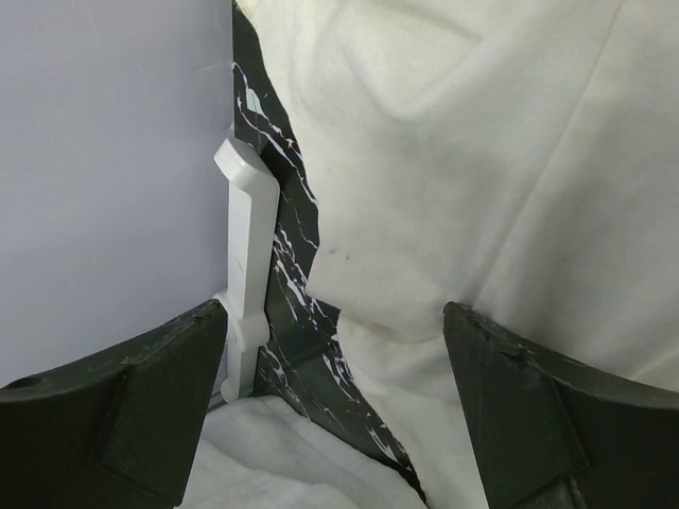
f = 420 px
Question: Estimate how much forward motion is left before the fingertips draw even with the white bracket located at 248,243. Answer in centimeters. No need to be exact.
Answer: I'd say 10 cm.

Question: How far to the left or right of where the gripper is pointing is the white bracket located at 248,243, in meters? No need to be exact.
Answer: 0.06 m left, roughly.

